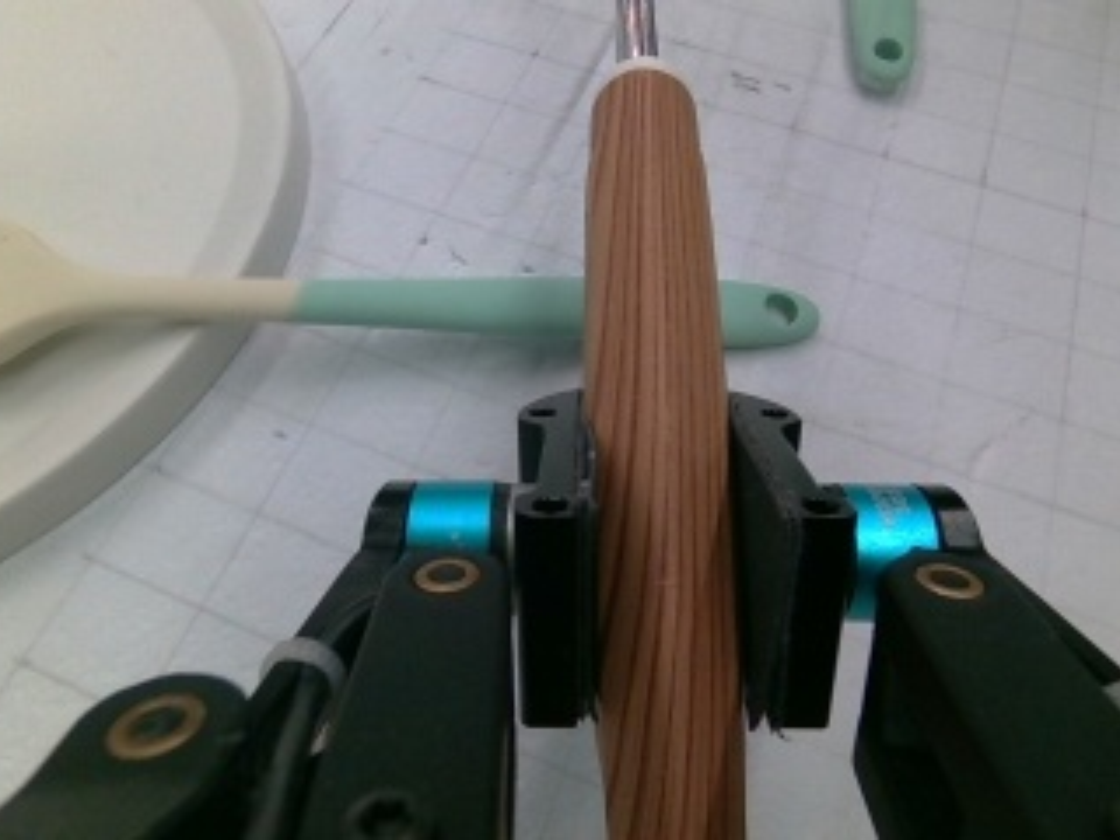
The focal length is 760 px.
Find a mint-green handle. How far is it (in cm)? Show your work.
Location: (890, 71)
Opposite edges: (852, 47), (915, 47)
Apparent size = 915 − 852 = 63 px
Physical size ≈ 1.6 cm
Depth = focal length × physical size ÷ apparent size = 760 × 1.6 ÷ 63 = 19.3 cm
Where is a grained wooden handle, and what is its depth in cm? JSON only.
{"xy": [652, 334], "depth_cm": 10.7}
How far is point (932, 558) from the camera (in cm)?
7.4
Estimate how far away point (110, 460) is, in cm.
14.4
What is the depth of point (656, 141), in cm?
13.8
